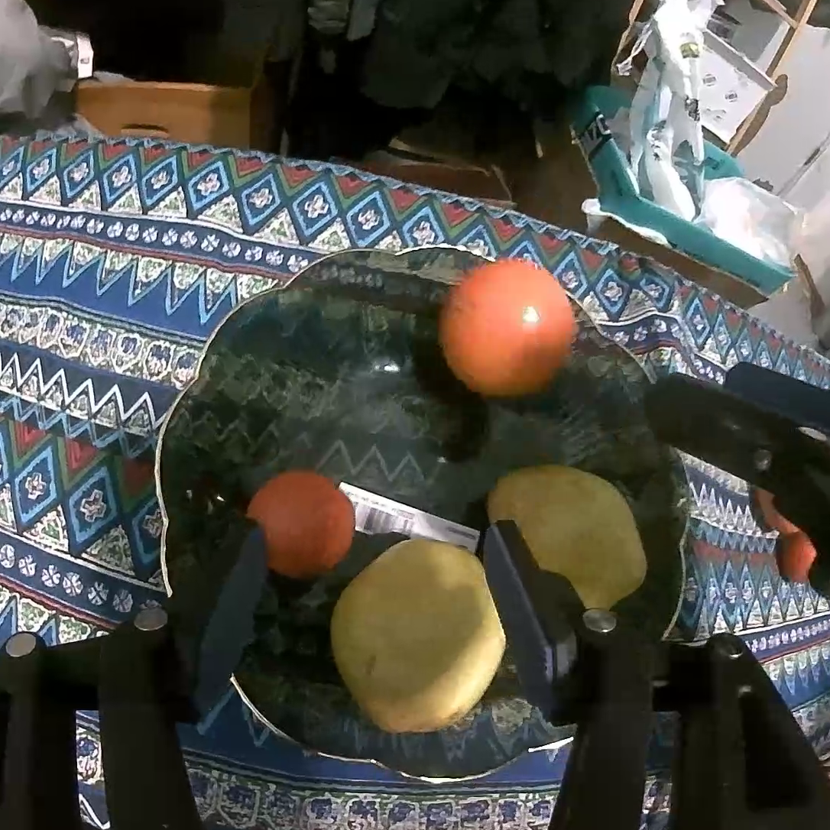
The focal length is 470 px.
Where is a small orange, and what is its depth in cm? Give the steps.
Location: (306, 520)
Opposite edges: (284, 472), (325, 571)
Span in the image = sqrt((325 - 284)^2 + (571 - 472)^2) = 107 px
True span: about 4.3 cm
Depth = focal length * true span / span in the image = 470 * 4.3 / 107 = 18.9 cm
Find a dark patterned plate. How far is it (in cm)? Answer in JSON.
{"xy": [327, 375], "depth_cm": 24.9}
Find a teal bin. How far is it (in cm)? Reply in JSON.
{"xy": [594, 106], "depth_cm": 45.7}
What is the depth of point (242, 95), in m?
0.555
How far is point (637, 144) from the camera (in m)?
0.447
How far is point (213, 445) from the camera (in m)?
0.215
